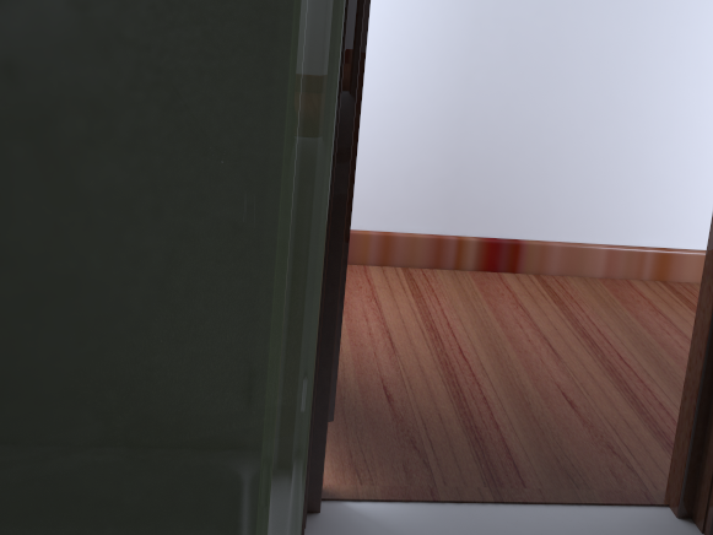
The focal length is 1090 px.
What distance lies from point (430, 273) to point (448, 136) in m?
0.43

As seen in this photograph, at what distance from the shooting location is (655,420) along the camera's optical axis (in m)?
2.51

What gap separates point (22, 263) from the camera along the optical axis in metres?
0.99

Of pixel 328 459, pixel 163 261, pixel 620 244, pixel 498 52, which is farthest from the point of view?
pixel 620 244

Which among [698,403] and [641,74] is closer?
[698,403]

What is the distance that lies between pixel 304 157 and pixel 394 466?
4.34ft

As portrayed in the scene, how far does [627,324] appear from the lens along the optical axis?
3.12 meters

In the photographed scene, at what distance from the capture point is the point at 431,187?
3.41 m

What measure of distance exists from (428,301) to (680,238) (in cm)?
95

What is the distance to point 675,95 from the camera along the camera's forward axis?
11.1ft

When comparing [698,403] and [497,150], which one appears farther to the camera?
[497,150]

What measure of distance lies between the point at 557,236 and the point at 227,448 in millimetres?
2575

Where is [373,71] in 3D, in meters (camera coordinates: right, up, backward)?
(0.05, 0.60, -3.29)

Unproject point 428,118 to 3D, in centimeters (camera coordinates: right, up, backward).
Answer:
(22, 46, -335)

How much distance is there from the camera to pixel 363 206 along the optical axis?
3.41 m

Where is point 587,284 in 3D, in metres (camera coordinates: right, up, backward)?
(0.74, -0.05, -3.46)

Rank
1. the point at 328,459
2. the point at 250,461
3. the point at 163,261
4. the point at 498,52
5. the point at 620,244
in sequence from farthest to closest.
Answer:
the point at 620,244 > the point at 498,52 > the point at 328,459 > the point at 250,461 > the point at 163,261

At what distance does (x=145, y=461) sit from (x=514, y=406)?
1571mm

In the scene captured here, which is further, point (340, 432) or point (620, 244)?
point (620, 244)

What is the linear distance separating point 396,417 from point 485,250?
1166 mm

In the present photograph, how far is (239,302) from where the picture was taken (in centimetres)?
101

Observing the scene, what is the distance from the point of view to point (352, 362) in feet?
8.84

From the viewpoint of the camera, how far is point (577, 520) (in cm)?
206
